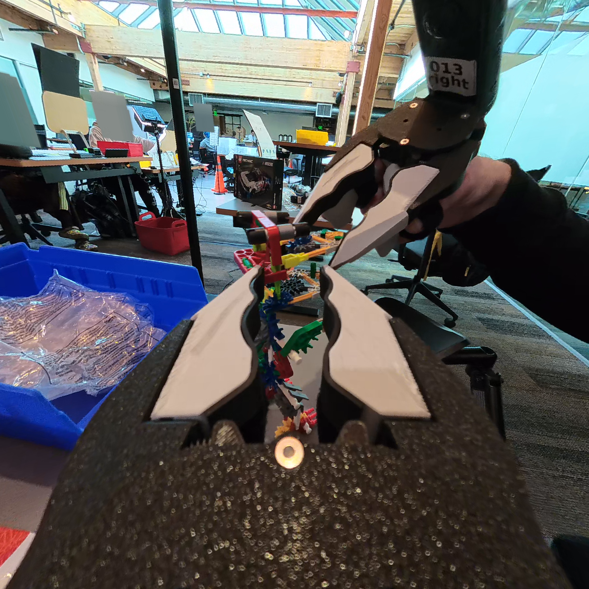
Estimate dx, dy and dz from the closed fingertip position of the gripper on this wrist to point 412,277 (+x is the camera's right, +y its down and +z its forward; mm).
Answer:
(1089, -145, 2135)

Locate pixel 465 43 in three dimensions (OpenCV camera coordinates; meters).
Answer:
(0.102, -0.150, 0.148)

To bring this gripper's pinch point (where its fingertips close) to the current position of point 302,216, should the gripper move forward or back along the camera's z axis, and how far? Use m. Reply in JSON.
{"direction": "forward", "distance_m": 0.049}

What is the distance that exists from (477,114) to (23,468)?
45.8 centimetres

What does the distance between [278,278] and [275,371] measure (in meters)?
0.081

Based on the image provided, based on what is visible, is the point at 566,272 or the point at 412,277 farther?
the point at 412,277

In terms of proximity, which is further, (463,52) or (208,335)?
(463,52)

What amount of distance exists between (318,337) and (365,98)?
369.1 cm

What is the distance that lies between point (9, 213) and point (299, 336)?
94.52 inches

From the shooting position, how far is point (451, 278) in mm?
1436

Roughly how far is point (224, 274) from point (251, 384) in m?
2.155

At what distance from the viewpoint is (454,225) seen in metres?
0.252

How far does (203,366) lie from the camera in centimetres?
7.5

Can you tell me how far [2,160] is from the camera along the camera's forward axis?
1331 millimetres

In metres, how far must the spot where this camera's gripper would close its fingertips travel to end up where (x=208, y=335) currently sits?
0.078

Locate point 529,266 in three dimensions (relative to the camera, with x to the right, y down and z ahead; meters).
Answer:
(0.232, -0.027, 0.243)

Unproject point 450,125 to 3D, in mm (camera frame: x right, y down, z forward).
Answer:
(114, -124, 181)

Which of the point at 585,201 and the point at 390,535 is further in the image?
the point at 585,201

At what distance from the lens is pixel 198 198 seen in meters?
4.699

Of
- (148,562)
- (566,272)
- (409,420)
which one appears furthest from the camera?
(566,272)

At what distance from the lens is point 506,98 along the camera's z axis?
248.4 cm

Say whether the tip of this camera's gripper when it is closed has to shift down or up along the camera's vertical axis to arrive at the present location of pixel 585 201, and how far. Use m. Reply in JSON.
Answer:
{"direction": "up", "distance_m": 0.935}

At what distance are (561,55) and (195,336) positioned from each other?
3373mm

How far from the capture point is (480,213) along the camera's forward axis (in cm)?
23.5

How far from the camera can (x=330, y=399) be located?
0.237ft

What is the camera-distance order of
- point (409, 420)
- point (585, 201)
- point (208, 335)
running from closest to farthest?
point (409, 420) → point (208, 335) → point (585, 201)

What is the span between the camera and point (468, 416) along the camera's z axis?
0.202 feet
